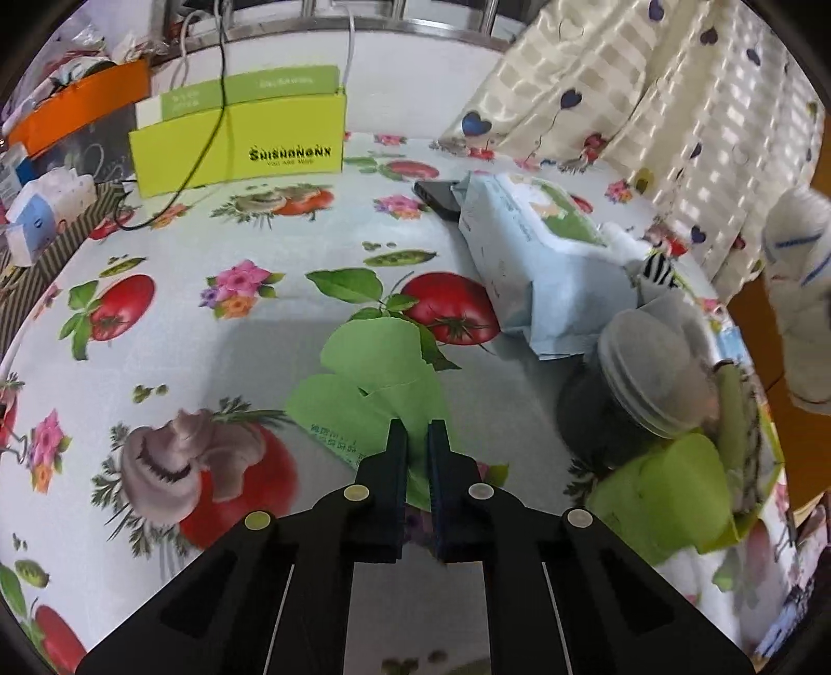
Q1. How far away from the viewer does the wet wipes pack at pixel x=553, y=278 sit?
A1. 0.149 metres

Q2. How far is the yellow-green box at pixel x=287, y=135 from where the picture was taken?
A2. 0.269 metres

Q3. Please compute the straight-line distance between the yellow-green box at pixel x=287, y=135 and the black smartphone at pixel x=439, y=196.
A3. 0.180 metres

